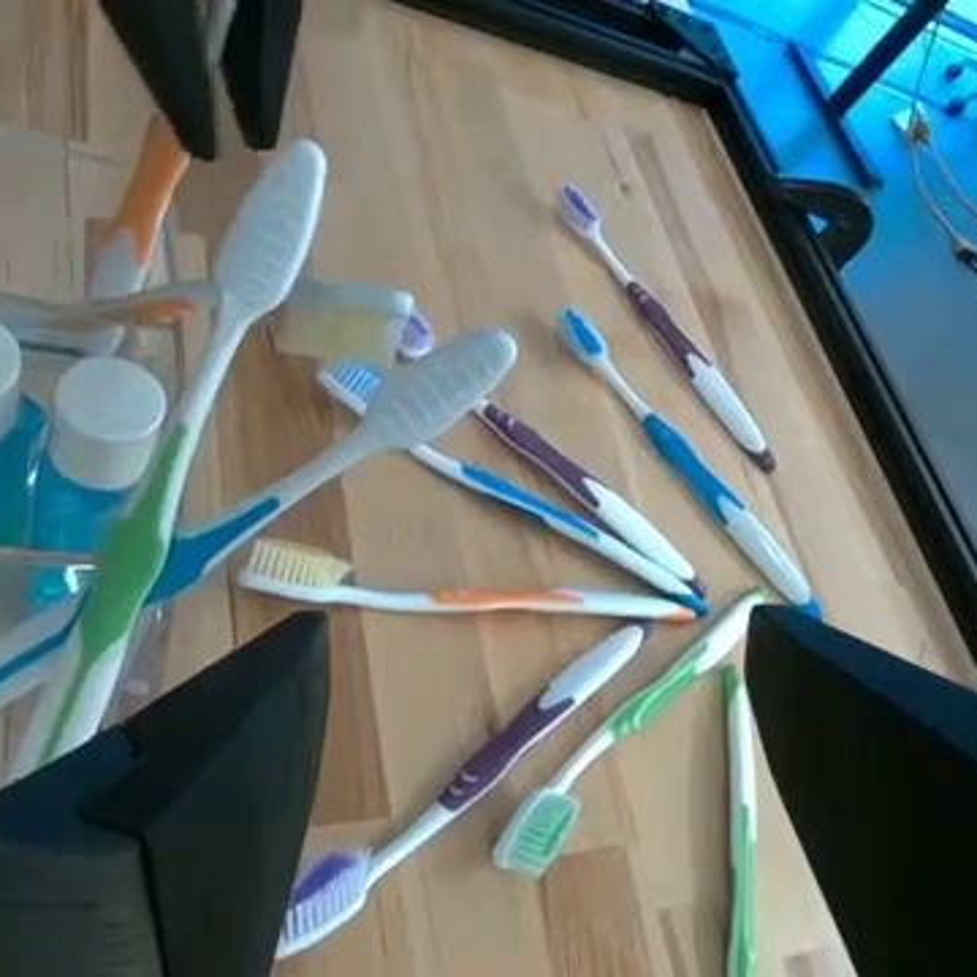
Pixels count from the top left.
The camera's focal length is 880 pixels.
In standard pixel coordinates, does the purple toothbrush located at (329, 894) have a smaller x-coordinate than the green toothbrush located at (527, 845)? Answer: Yes
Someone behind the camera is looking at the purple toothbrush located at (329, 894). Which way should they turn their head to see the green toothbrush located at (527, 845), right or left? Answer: Right
